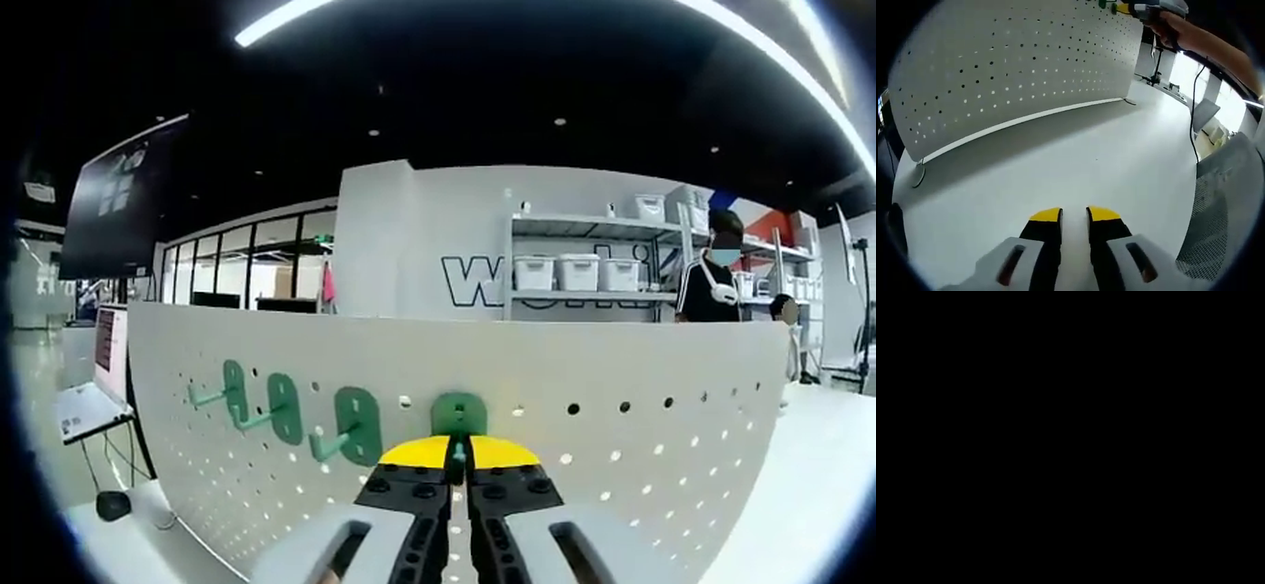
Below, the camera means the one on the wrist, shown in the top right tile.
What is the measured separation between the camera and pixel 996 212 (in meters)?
0.111

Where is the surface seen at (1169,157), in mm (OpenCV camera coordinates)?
(216, 22, 227)

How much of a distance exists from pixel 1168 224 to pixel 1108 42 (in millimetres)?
416

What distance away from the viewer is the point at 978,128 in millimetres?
187

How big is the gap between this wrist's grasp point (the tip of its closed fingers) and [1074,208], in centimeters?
1.9

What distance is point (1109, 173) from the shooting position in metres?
0.177

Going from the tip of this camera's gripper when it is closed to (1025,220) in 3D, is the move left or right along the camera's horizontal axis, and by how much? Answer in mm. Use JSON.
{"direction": "left", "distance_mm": 48}

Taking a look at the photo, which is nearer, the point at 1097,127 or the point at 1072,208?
the point at 1072,208

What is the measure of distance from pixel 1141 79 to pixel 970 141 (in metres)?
2.502

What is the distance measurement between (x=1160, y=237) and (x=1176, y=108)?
1.000 meters

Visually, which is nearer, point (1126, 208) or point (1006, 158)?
point (1126, 208)

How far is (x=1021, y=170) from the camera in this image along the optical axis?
0.161 m

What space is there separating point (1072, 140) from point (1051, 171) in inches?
3.01

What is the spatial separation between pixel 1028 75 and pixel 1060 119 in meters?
0.118

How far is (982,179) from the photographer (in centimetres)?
13.7

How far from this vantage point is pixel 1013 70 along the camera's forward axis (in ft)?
0.564

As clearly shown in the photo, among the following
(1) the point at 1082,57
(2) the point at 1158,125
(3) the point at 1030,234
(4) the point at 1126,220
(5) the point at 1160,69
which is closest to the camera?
(3) the point at 1030,234

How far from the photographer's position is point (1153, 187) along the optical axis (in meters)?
0.164

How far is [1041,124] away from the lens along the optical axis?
249 mm

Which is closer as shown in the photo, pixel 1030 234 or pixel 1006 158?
pixel 1030 234

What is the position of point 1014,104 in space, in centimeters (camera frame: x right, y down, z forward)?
(-11.2, -8.1, 21.5)

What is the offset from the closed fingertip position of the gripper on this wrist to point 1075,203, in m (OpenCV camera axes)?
(0.004, 0.013, 0.014)

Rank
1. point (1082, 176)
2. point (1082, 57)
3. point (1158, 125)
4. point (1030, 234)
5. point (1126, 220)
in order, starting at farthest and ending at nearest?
point (1158, 125), point (1082, 57), point (1082, 176), point (1126, 220), point (1030, 234)

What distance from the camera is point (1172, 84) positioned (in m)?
2.635

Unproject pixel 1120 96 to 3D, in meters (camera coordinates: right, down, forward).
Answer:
(0.191, -0.205, 0.461)

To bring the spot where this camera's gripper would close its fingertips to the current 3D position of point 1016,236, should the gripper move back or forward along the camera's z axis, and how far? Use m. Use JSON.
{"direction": "back", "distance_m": 0.028}

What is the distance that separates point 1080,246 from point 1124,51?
1.600 ft
